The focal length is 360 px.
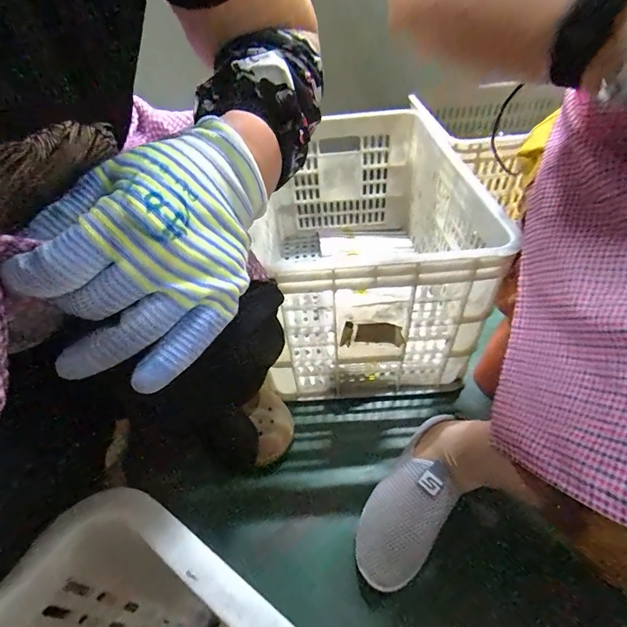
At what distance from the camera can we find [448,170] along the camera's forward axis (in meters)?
0.587

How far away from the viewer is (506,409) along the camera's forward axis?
0.345m

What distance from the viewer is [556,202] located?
35.2 cm

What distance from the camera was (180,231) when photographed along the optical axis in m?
0.181

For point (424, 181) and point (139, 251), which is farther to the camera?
point (424, 181)

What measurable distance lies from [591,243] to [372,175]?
58.3 centimetres

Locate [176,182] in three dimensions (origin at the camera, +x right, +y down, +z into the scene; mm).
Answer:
(-70, -67, 184)

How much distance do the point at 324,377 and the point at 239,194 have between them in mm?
423

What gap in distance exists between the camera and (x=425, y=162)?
2.316 ft

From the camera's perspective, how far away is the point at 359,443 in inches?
22.12

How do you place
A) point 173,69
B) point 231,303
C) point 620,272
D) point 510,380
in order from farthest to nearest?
point 510,380, point 173,69, point 620,272, point 231,303

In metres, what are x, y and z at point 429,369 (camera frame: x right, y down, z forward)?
(0.186, 0.090, 0.580)

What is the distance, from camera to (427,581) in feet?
1.328

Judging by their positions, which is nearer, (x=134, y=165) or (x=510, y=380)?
(x=134, y=165)

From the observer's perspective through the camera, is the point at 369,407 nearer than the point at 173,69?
No

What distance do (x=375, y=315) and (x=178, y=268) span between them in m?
0.339

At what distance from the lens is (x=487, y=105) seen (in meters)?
0.784

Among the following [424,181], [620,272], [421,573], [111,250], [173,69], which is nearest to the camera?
[111,250]

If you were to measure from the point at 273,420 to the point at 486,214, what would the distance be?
1.352ft

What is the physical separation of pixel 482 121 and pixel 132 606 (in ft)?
3.192

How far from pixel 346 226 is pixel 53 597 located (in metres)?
0.830

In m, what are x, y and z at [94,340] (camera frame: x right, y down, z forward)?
(-0.107, 0.013, 0.178)

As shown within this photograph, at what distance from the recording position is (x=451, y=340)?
1.670ft
